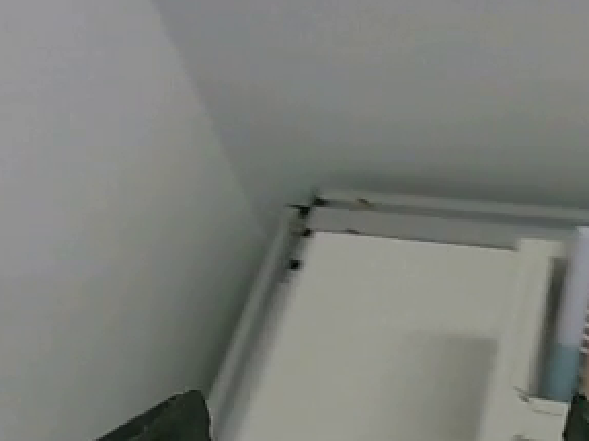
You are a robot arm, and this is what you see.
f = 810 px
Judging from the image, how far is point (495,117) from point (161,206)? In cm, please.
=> Around 24.6 cm
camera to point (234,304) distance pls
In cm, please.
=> Around 70.0 cm
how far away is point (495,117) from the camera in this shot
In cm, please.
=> Around 54.5 cm
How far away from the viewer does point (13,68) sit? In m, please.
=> Around 0.475 m
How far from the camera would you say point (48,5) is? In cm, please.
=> Around 49.8 cm
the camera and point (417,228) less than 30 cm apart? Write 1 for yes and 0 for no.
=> 0
